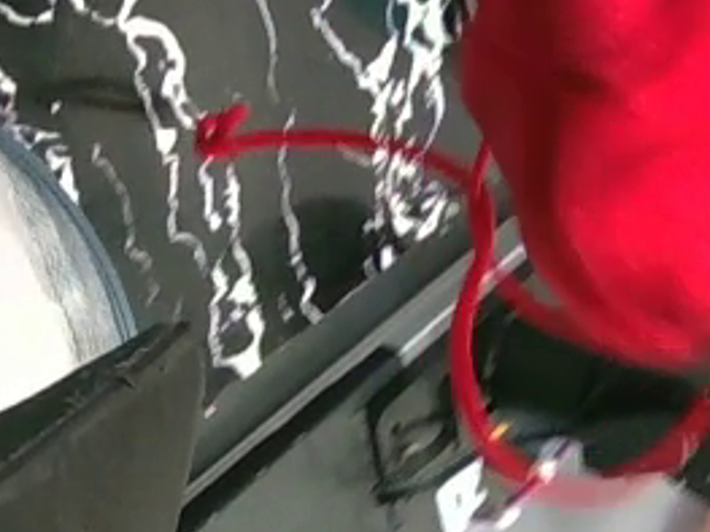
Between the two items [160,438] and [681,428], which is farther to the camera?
[681,428]

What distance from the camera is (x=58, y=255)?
0.165 metres

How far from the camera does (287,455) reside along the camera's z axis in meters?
0.436

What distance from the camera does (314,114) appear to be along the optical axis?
0.404 meters

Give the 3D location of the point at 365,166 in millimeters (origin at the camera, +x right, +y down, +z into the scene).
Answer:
(5, -41, 434)

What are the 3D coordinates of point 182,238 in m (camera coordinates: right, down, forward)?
(-0.058, -0.010, 0.370)

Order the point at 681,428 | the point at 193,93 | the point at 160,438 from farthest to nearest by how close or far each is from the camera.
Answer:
the point at 681,428 → the point at 193,93 → the point at 160,438

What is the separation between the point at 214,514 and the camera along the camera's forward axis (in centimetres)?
41.2

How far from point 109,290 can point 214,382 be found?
22.9cm

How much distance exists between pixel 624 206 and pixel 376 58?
0.280 m

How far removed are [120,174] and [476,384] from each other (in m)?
0.244

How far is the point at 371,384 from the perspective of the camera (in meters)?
0.468

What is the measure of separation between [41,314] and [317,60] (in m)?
0.246

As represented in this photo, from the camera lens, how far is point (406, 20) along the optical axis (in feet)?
1.419

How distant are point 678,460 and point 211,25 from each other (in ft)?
0.847

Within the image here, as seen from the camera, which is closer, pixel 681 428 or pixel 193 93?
pixel 193 93

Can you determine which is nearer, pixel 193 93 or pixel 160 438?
pixel 160 438

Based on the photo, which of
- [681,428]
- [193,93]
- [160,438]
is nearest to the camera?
[160,438]

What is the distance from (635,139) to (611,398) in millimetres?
327

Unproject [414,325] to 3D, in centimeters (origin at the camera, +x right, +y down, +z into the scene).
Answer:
(2.9, 2.7, 48.9)

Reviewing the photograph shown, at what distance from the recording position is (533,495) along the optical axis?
613 millimetres

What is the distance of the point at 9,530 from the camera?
93mm

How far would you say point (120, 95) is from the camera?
0.337 metres
